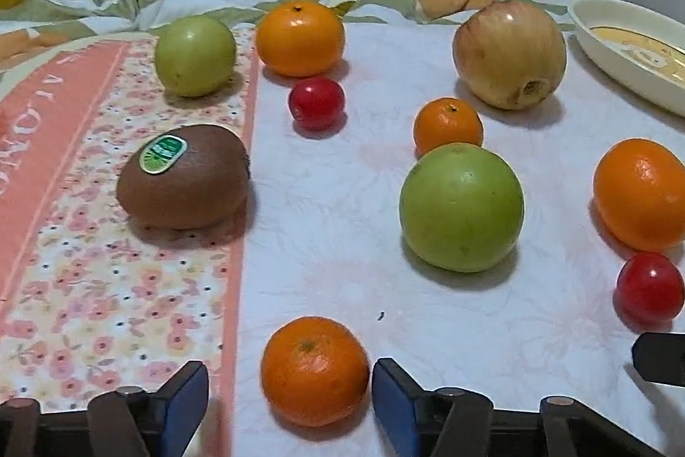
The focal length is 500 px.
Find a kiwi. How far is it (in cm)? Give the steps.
Location: (189, 189)
Edge pixels: (119, 177), (249, 177)
Apparent span = 249 - 119 = 130 px
True span: about 5.9 cm
Distance from the camera = focal length * true span / apparent span = 500 * 5.9 / 130 = 22.7 cm
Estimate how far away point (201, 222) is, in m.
0.217
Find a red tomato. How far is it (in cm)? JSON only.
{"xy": [315, 101], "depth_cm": 26.6}
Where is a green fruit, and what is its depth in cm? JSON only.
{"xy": [459, 201], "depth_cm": 18.2}
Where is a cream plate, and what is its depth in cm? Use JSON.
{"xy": [656, 56], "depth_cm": 35.1}
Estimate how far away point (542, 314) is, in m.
0.188
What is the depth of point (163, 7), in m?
0.866
